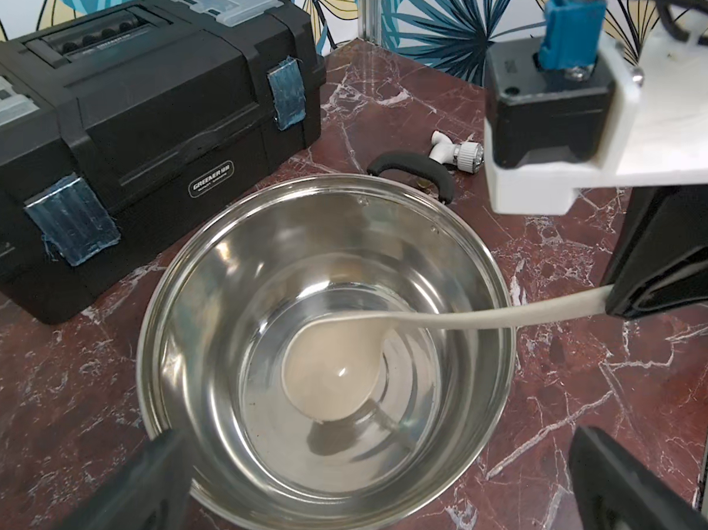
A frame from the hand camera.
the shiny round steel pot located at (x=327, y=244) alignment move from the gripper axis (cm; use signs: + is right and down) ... -5.2, 11.3
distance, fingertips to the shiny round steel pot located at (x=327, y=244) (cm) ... 30.9
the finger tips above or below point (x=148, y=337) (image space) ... below
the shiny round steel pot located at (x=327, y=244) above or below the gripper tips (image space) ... above
